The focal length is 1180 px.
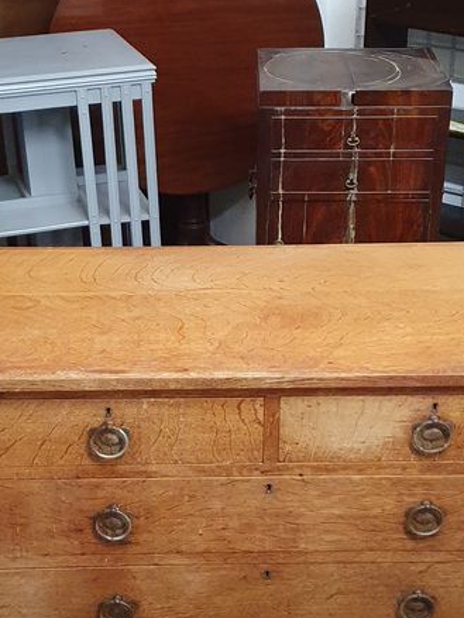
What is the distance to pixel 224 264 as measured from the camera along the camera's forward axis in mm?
2023

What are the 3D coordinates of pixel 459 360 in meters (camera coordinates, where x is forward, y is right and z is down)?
(1.71, 0.33, 0.07)

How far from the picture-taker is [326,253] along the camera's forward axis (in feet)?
6.80

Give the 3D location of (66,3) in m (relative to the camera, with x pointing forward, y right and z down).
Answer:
(3.11, -0.43, -0.79)

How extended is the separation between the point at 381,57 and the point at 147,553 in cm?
152

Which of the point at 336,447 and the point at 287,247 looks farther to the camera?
the point at 287,247

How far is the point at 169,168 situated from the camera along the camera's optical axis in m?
3.29

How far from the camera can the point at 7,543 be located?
5.93 ft

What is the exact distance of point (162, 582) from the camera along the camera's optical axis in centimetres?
185

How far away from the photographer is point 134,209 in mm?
2913

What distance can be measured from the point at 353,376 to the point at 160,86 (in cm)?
174

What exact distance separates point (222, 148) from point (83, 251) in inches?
51.6

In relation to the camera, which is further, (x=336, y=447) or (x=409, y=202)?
(x=409, y=202)

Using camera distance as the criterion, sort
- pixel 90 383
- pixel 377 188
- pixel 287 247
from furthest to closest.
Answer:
1. pixel 377 188
2. pixel 287 247
3. pixel 90 383

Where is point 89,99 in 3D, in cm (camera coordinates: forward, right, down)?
(277, -33, -49)

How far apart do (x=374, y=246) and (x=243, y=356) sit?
0.49m

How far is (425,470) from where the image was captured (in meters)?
1.78

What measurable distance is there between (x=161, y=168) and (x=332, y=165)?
755 mm

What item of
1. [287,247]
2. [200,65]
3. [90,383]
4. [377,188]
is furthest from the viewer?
[200,65]

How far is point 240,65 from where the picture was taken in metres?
3.30

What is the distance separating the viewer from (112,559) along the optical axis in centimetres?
183

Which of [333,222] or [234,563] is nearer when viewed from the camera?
[234,563]

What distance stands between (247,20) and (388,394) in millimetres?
1819
